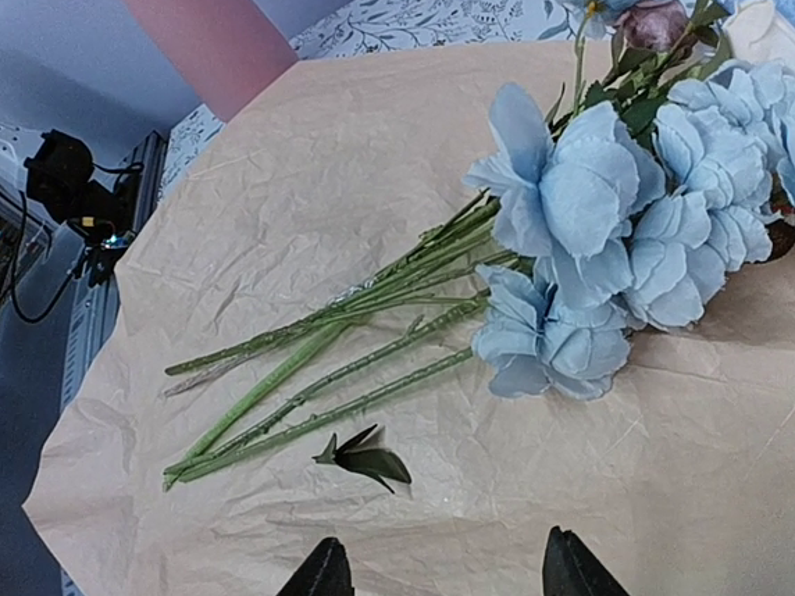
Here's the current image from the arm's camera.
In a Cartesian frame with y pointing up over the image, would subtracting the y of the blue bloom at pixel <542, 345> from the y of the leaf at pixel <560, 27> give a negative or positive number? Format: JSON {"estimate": "positive"}
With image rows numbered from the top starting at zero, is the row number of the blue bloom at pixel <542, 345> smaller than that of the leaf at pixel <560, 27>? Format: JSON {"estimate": "no"}
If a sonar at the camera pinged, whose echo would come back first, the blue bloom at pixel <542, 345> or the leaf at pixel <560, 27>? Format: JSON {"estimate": "the blue bloom"}
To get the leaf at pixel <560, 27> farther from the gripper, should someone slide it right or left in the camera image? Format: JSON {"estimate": "right"}
